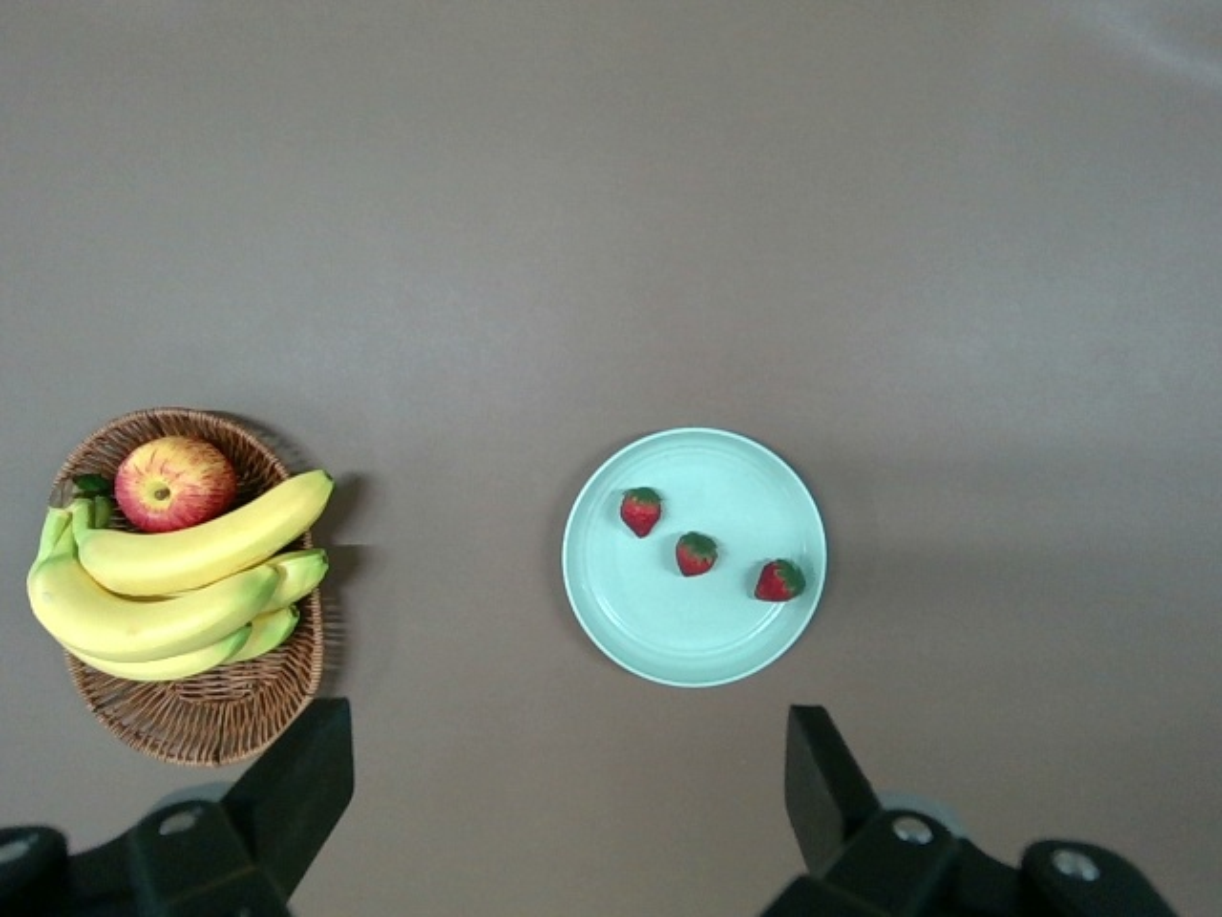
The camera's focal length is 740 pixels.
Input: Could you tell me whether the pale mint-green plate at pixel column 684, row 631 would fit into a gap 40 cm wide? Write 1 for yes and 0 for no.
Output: 1
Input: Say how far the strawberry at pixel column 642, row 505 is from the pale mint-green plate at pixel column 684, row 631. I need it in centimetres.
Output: 11.1 cm
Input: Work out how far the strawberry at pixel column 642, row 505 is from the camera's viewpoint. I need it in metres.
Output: 0.550 m
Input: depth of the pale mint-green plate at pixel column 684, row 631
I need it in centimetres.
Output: 58.3 cm
